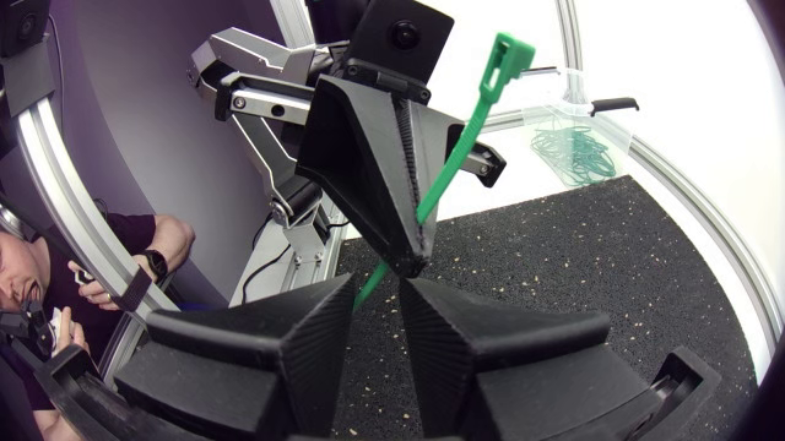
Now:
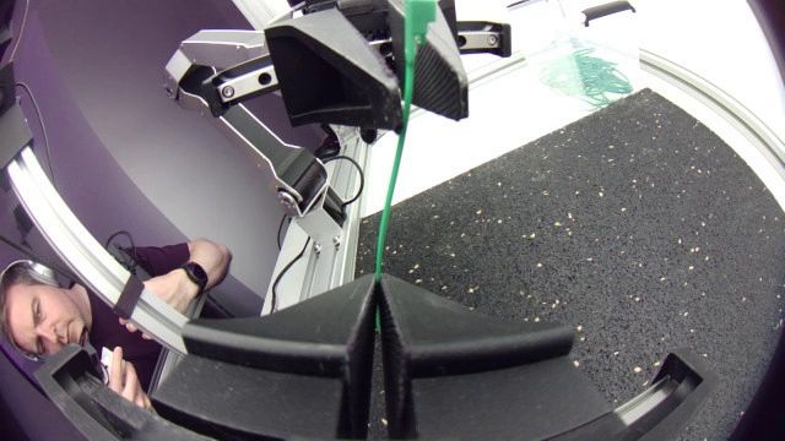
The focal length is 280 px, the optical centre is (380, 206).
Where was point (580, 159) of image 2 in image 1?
[554, 230]
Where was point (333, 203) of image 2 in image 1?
[321, 222]
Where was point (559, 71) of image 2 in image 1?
[552, 142]
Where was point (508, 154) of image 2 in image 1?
[490, 211]
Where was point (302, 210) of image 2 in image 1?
[290, 222]
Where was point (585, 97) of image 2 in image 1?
[570, 172]
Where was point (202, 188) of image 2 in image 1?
[178, 163]
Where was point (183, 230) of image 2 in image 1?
[152, 203]
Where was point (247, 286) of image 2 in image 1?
[201, 271]
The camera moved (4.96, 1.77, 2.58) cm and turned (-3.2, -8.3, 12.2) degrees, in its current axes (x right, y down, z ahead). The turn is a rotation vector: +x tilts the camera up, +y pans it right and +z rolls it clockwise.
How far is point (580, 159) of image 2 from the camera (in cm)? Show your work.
In image 1: (554, 230)
Lens distortion: too large to triangulate
Depth: about 29.7 cm
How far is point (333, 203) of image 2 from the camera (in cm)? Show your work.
In image 1: (321, 222)
Lens distortion: small
With the camera's turn undone = (321, 222) rotated by (3.2, 8.3, -12.2) degrees = (365, 214)
Parallax in x = 365 - 333 = 32 px
Pixels from centre = 365 - 380 = -15 px
Depth = (focal length * move right - pixels from centre * move ahead) / parallax = (280 * 4.96 - (-15) * 2.58) / 32 = (1388.8 - (-38.7)) / 32 = 1427.5 / 32 = 44.6 cm
